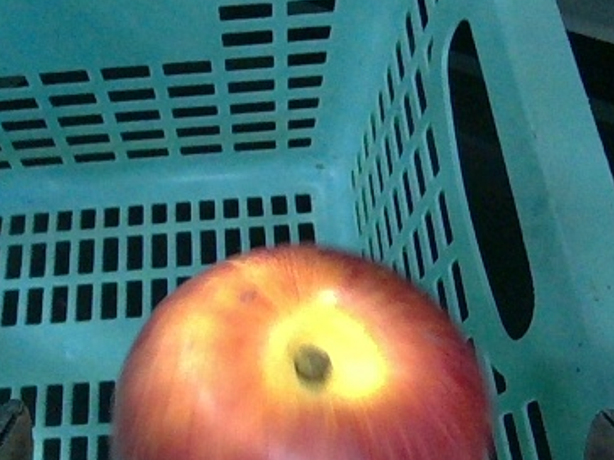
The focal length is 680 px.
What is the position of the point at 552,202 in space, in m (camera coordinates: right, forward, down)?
(0.058, 0.165, -0.006)

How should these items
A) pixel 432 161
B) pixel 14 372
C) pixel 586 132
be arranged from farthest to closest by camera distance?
pixel 14 372
pixel 432 161
pixel 586 132

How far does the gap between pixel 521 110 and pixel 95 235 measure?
24.9cm

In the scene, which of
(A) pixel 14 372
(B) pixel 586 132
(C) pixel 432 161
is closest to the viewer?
(B) pixel 586 132

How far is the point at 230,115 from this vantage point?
35.0cm

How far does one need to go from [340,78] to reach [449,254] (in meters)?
0.127

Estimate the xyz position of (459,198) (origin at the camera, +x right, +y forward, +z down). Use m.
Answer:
(0.052, 0.240, -0.011)

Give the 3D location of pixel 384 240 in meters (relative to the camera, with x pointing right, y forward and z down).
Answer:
(0.036, 0.319, 0.006)

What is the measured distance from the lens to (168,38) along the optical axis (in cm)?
30.3

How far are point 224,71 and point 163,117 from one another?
44mm

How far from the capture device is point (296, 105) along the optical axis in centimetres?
35.7

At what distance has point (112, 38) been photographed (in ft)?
0.977

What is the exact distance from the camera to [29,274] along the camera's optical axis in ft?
1.146

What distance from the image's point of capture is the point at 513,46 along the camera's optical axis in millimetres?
196

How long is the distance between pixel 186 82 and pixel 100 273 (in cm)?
11.0

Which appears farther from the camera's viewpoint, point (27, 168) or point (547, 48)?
point (27, 168)

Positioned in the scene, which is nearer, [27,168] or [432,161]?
[432,161]

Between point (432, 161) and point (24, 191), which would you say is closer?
point (432, 161)

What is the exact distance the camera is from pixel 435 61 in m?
0.252

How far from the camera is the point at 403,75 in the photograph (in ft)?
0.936

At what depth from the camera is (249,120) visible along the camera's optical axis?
1.167 ft

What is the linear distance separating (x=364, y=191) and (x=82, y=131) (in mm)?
149

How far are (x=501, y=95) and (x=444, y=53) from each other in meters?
0.054
